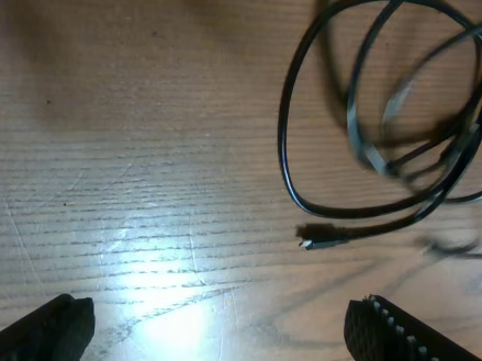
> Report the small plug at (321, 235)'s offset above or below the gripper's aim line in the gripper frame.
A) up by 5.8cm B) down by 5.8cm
B) down by 5.8cm
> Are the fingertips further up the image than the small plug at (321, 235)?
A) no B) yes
A) no
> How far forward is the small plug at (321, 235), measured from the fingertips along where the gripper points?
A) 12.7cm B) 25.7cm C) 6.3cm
A) 12.7cm
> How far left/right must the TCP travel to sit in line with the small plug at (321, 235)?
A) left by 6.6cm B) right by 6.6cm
B) right by 6.6cm
